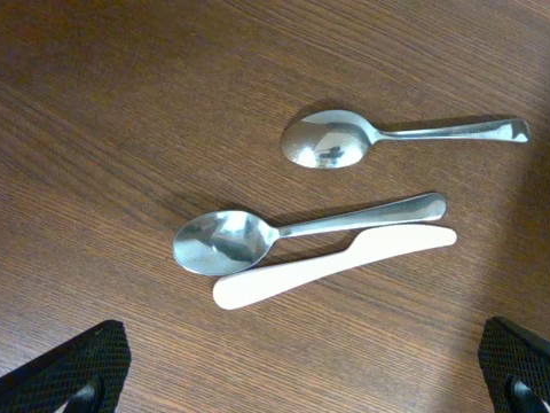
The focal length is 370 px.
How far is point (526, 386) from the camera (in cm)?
7.8
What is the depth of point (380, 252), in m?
0.261
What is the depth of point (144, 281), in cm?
24.5
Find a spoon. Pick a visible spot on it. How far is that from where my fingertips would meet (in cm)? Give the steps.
Where the fingertips would meet: at (303, 339), depth ≈ 9.5 cm
Spoon: at (327, 141), depth ≈ 26.5 cm
Ahead = object depth - fingertip depth = 26.5 - 9.5 = 17.0 cm
Right of the fingertips ≈ 1.5 cm
Down from the fingertips ≈ -8.0 cm
Total distance = √(ahead² + right² + down²) = √(17.0² + 1.5² + (-8.0)²) = 18.8 cm
